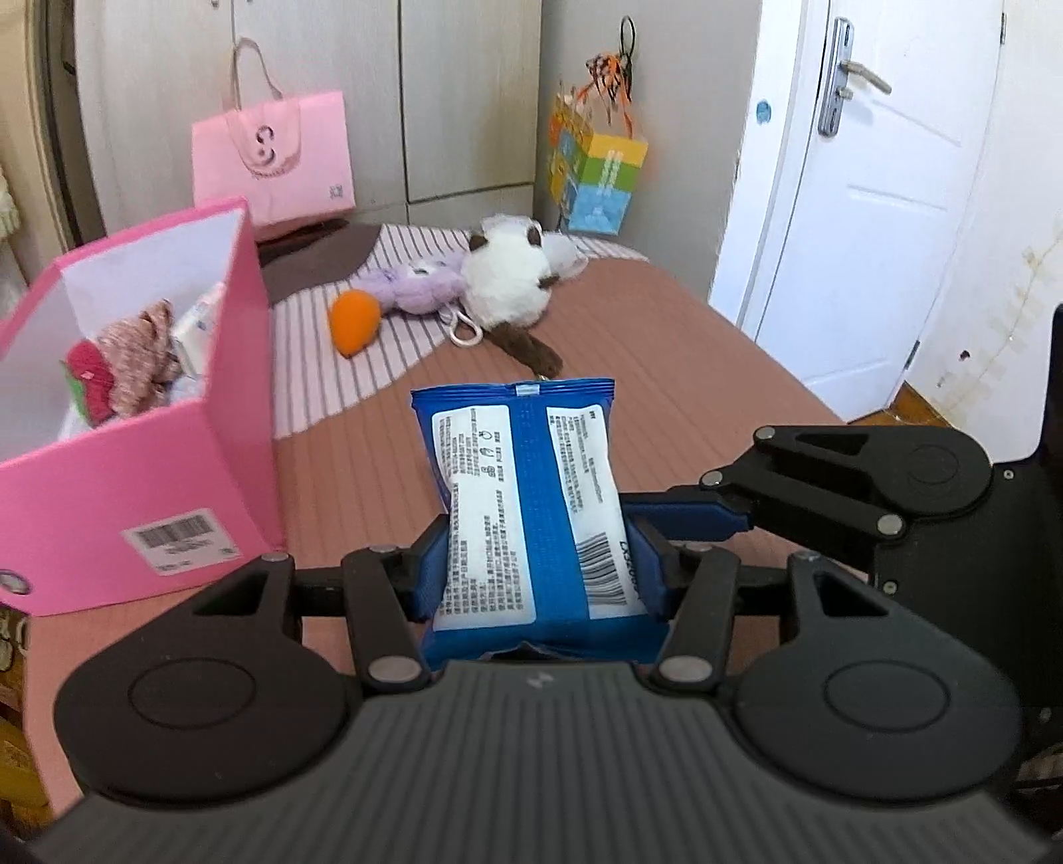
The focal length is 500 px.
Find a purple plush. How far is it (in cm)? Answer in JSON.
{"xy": [422, 286], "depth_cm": 36.9}
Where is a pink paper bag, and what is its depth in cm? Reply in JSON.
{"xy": [282, 154], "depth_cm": 75.0}
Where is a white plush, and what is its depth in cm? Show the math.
Location: (503, 271)
Endpoints: (465, 278), (545, 276)
Span in the image = √((545 - 465)² + (278 - 276)²) = 80 px
Actual span ≈ 6.0 cm
Distance = focal length × actual span / span in the image = 500 × 6.0 / 80 = 37.5 cm
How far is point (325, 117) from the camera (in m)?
0.763
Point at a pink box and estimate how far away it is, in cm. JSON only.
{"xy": [171, 490], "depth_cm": 15.9}
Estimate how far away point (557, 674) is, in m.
0.060
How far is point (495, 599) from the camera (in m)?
0.126
